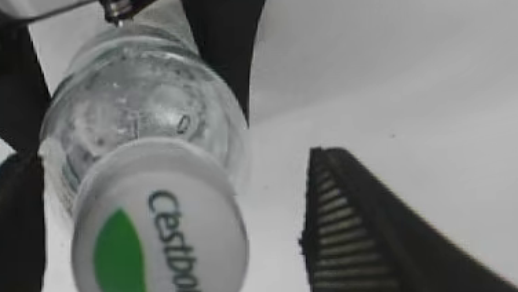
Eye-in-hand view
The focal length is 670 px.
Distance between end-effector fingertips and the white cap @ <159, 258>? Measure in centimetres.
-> 1.2 cm
